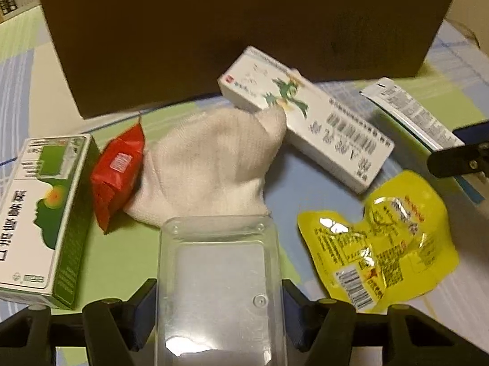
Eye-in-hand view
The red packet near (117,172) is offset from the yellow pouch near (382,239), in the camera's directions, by 159 millimeters left, 40 millimeters up and 3 millimeters back.
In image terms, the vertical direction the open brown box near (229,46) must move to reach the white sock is down.
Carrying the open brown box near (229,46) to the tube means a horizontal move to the right in the frame.
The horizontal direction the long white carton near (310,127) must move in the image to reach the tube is right.
